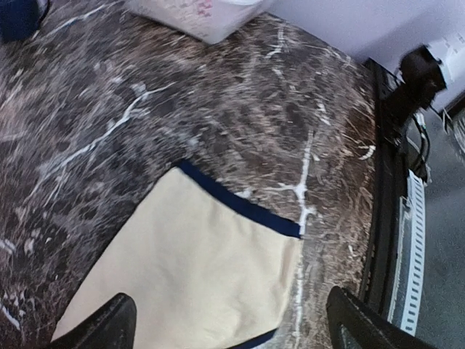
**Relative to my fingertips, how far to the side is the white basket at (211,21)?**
Looks like 0.026 m left.

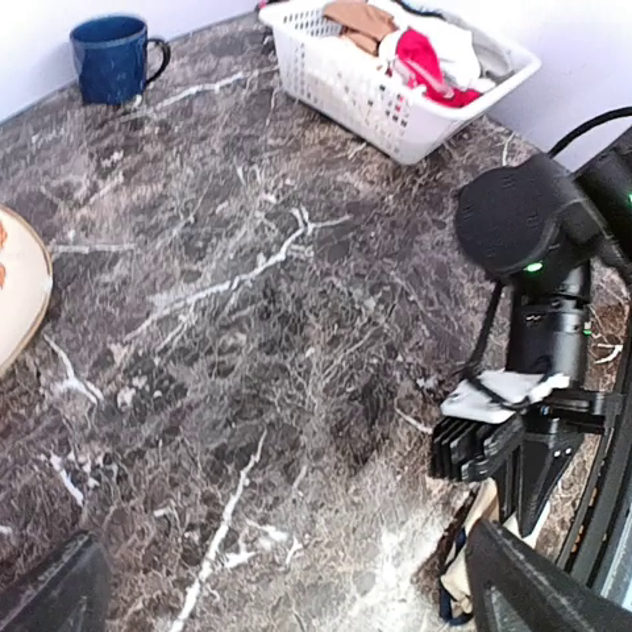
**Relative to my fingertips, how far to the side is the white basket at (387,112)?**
Looks like 0.103 m right.

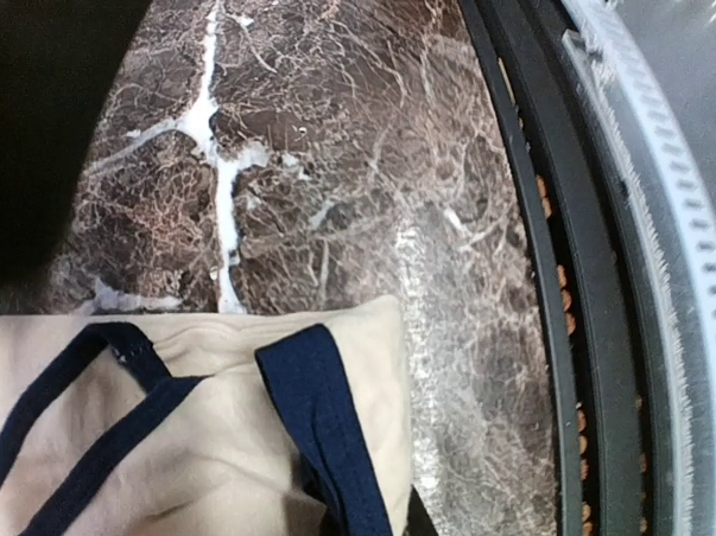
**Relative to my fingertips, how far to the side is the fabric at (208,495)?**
Looks like 0.039 m left.

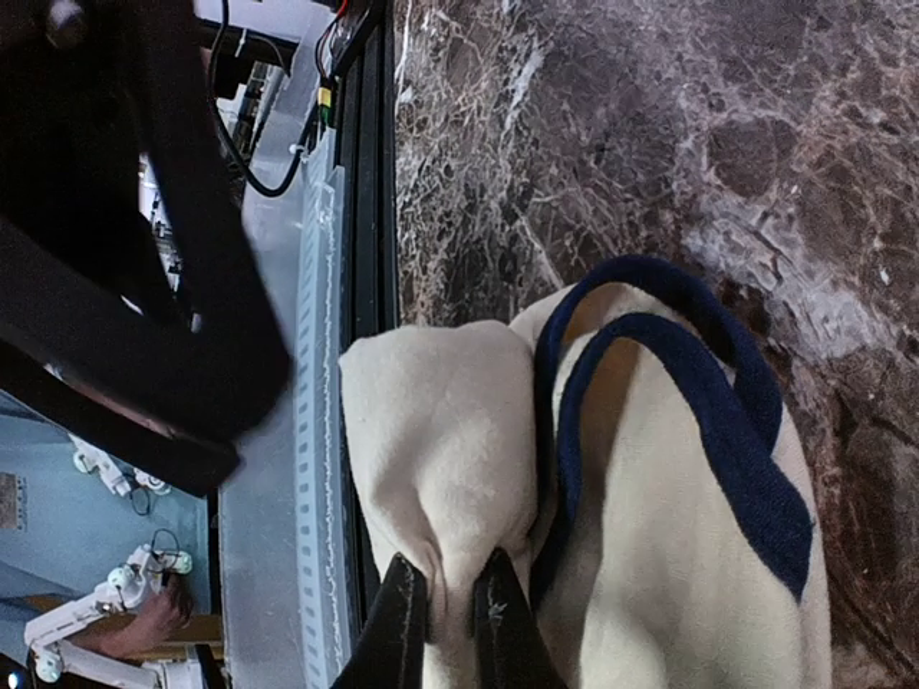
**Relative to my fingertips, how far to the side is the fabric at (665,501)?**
Looks like 0.036 m right.

